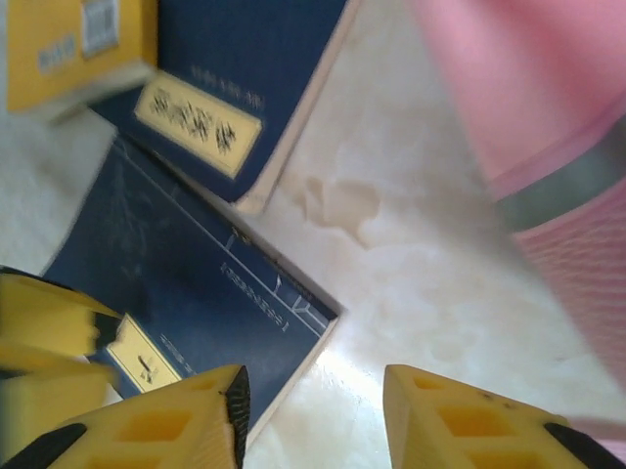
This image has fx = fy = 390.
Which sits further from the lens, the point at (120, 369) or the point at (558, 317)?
The point at (120, 369).

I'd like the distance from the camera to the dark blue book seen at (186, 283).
The dark blue book seen at (186, 283) sits about 217 mm away.

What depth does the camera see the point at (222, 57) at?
Around 202 mm.

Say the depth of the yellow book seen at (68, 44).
Roughly 242 mm from the viewpoint.

